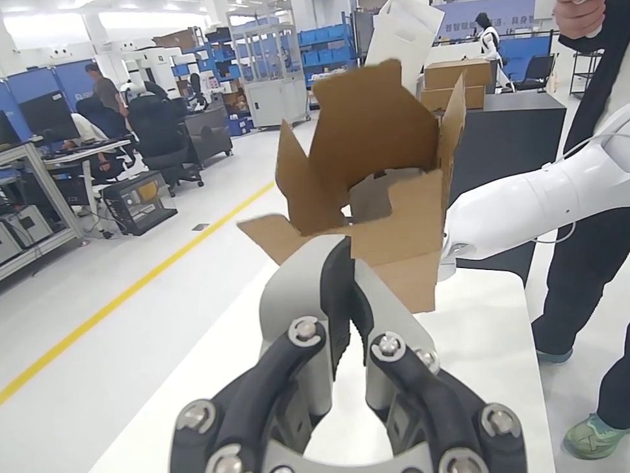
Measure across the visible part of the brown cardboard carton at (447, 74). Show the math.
Actual span ≈ 21.0 cm
Opposite edges: (424, 77), (491, 70)
Apparent span = sqrt((491 - 424)^2 + (77 - 70)^2) = 67 px
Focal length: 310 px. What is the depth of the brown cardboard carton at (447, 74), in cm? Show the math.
Distance = focal length * actual span / apparent span = 310 * 21.0 / 67 = 97.2 cm
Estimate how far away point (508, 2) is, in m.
5.369
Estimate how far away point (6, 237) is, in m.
2.134
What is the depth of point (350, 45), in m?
5.920
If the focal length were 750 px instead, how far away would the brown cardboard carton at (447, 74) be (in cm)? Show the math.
Distance = focal length * actual span / apparent span = 750 * 21.0 / 67 = 235.1 cm
